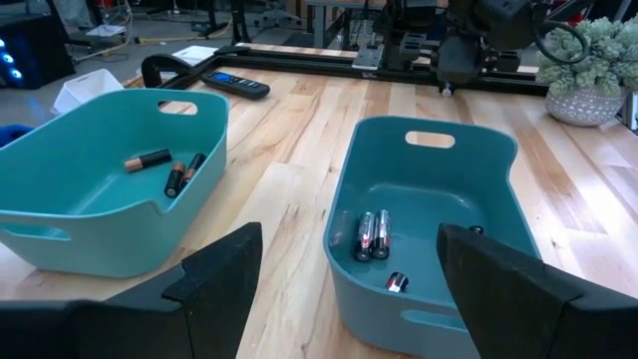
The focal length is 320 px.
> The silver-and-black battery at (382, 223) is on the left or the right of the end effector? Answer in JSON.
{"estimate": "right"}
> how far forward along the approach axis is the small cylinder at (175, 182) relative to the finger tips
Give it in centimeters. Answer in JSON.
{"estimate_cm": 21.6}
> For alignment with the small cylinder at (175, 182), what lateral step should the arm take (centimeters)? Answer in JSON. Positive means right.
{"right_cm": -16.2}
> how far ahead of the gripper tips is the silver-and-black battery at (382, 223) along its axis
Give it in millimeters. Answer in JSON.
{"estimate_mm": 167}
